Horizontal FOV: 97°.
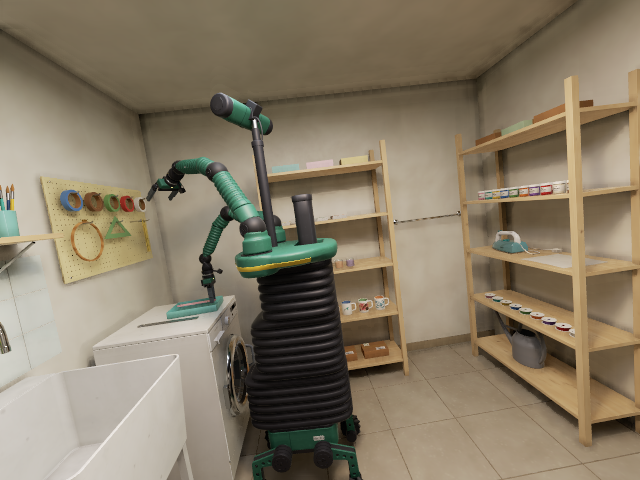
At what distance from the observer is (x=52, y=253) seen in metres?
1.302

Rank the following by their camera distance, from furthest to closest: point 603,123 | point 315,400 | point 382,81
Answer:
1. point 382,81
2. point 603,123
3. point 315,400

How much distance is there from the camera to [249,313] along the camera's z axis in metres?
2.436

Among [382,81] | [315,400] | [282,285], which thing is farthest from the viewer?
[382,81]

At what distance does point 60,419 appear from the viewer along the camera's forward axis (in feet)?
3.579

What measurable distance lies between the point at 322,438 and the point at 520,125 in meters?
2.027

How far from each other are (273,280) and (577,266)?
1.432m

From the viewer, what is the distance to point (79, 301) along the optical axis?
55.79 inches

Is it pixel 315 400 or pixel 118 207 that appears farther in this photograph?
pixel 118 207

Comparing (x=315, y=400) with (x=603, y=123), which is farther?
(x=603, y=123)

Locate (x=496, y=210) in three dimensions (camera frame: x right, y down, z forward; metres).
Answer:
(1.475, -0.247, 2.368)

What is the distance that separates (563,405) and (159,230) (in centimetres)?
291.2

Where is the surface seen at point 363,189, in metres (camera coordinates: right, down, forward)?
(0.370, -0.430, 2.410)

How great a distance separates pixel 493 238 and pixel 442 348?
106.7 centimetres

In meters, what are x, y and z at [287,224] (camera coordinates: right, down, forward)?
(-0.239, -0.114, 2.079)

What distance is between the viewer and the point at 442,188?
2459 millimetres

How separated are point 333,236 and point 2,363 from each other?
1949mm

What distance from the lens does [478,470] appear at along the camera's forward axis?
1386 millimetres

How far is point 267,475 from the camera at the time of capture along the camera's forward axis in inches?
59.38

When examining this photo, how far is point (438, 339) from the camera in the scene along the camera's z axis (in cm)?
257.5

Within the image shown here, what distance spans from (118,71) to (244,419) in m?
2.232

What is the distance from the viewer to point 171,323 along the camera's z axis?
1553 millimetres

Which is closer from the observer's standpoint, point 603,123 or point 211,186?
point 603,123
